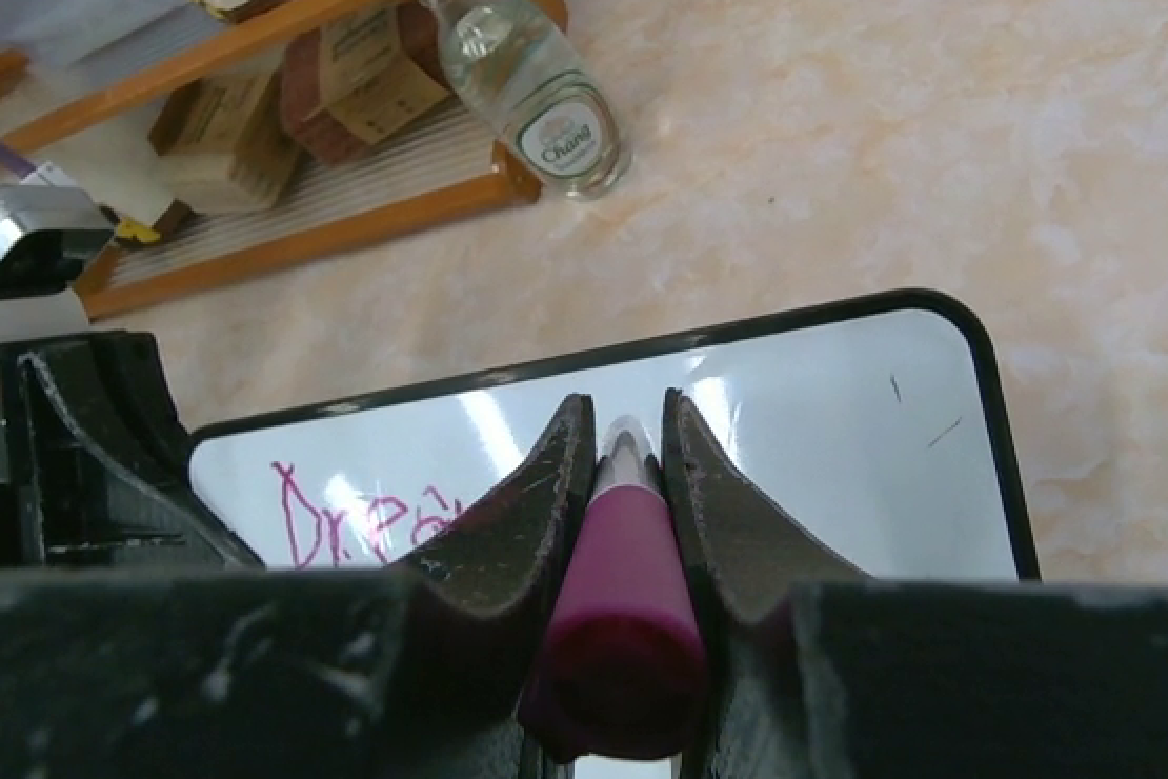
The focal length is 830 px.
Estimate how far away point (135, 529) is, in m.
0.313
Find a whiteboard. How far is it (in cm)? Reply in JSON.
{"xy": [859, 407], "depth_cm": 22.9}
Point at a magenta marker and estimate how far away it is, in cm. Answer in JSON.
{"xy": [617, 687], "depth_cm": 6.9}
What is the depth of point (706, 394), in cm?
24.4
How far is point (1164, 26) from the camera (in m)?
0.383
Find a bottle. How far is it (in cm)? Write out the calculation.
Pixel: (514, 70)
Edges: (473, 110), (555, 28)
Span in the image = √((555 − 473)² + (110 − 28)²) = 116 px
True span ≈ 6.1 cm
Depth = focal length × true span ÷ span in the image = 830 × 6.1 ÷ 116 = 43.6 cm
